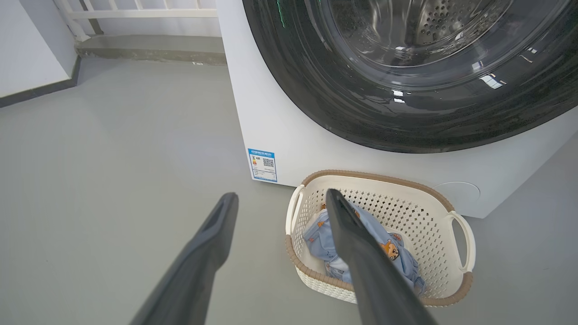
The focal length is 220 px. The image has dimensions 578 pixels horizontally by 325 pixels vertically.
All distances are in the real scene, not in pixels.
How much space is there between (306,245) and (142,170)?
51.1cm

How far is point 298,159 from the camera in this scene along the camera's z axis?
48.8cm

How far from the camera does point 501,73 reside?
0.910 ft

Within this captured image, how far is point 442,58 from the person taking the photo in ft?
1.046

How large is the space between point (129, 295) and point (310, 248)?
14.16 inches

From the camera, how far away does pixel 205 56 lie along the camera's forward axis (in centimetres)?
103.1

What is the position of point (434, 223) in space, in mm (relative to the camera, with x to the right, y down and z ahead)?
(268, 120, 405)

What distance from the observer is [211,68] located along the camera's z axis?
107.2 centimetres

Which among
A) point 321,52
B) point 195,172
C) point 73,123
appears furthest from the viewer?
point 73,123

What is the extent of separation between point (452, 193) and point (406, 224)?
0.377 feet

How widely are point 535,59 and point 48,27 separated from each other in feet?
5.056

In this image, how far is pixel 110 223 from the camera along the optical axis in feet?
1.723

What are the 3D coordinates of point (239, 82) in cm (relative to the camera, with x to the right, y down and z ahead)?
(-8.6, -13.3, 39.5)

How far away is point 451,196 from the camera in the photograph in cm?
46.4

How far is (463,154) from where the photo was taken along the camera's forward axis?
0.386m

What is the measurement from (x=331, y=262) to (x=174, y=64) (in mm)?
1158

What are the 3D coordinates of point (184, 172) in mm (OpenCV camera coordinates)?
(-290, 41, 630)

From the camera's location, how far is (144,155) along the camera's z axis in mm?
680

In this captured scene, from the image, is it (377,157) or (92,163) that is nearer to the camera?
(377,157)

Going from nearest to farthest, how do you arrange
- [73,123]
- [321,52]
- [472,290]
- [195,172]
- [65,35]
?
[321,52]
[472,290]
[195,172]
[73,123]
[65,35]

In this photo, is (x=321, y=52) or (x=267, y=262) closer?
(x=321, y=52)

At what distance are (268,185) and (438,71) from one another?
0.431 m

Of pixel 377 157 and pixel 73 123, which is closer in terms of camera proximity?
pixel 377 157
